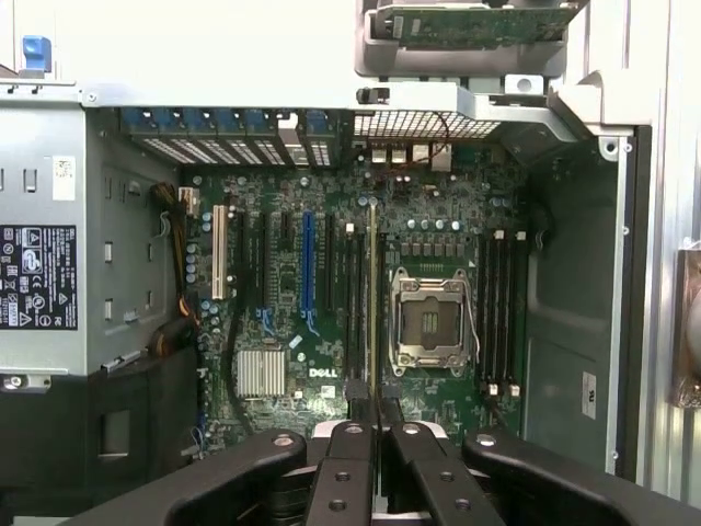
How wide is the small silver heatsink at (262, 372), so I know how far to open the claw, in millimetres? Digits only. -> 44
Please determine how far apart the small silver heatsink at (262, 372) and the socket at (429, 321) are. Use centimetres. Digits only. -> 16.4
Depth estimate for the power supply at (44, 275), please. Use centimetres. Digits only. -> 26.0
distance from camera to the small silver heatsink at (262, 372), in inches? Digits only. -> 15.9
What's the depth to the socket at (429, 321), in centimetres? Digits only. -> 40.6
